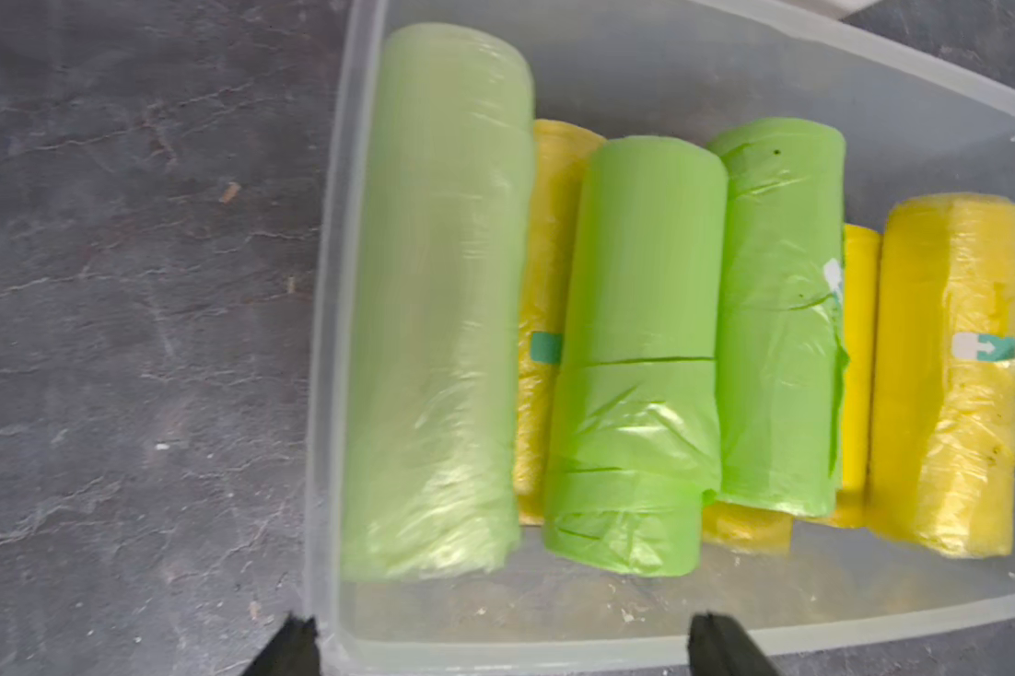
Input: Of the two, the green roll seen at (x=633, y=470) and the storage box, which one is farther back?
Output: The storage box is more distant.
